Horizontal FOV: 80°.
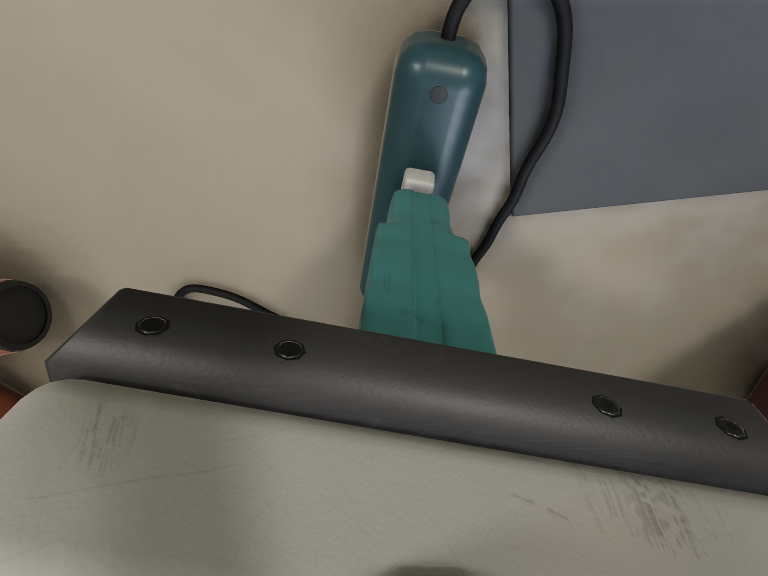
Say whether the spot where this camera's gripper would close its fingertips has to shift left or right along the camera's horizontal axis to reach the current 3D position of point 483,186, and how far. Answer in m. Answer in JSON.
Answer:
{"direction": "right", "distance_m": 0.035}

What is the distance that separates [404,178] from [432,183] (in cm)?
1.1

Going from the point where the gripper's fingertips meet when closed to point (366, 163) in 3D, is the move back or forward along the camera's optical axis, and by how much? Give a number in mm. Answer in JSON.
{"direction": "forward", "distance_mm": 33}

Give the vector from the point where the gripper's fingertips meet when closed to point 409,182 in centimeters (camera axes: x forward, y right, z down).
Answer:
(-0.9, -0.3, -1.3)

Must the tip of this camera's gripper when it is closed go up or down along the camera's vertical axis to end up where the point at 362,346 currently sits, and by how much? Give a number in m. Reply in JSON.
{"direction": "down", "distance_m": 0.037}

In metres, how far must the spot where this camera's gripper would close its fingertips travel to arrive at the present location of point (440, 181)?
0.019

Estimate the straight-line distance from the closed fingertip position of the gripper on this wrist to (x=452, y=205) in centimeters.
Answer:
5.3

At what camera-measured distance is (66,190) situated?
24.6 cm

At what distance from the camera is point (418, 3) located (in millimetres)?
167

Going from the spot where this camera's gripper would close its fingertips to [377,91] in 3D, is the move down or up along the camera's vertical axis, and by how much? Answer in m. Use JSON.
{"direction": "up", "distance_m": 0.055}

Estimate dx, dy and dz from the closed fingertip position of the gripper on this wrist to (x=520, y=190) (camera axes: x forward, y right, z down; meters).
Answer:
(0.025, 0.050, -0.017)

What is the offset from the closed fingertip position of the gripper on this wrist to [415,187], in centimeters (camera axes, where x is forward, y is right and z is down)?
(-0.8, 0.0, -1.1)

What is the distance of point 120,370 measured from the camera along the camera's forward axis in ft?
0.198

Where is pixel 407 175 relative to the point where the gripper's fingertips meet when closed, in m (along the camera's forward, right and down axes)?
(-0.007, -0.003, -0.016)

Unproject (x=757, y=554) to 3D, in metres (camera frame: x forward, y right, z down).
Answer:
(0.053, 0.044, 0.031)

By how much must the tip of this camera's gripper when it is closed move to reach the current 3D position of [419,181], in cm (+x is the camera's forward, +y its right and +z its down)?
(-0.9, 0.1, -1.3)

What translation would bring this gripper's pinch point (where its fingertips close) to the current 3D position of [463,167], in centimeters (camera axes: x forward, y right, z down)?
(3.0, 2.5, -2.9)

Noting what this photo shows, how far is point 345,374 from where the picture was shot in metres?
0.067
